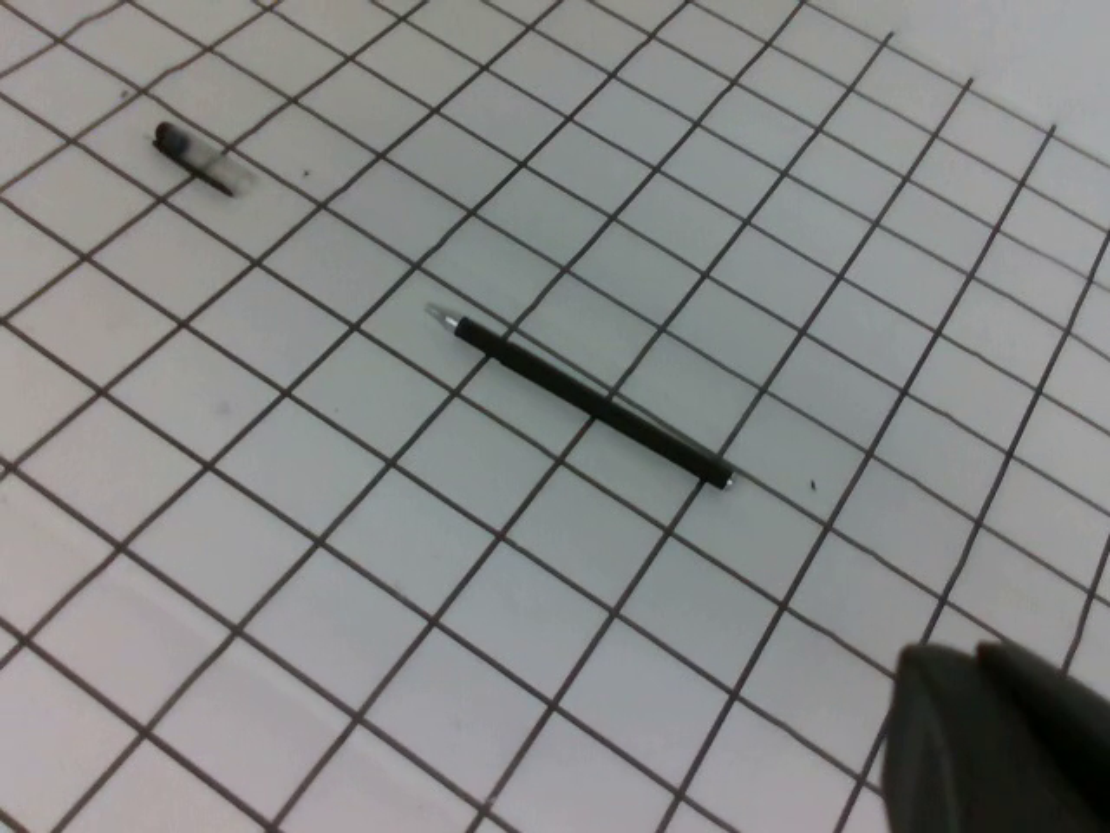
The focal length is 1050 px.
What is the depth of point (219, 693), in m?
0.344
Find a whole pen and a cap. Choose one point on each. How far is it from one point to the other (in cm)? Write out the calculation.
Whole pen: pixel (585, 396), depth ≈ 42.2 cm
Cap: pixel (196, 155), depth ≈ 45.2 cm
Difference in the image plane ≈ 19.5 cm
Depth difference = 45.2 - 42.2 = 3.0 cm
Total distance = √(difference in the image plane² + depth difference²) = √(19.5² + 3.0²) = 19.7 cm
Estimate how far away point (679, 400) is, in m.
0.433
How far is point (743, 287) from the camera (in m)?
0.471
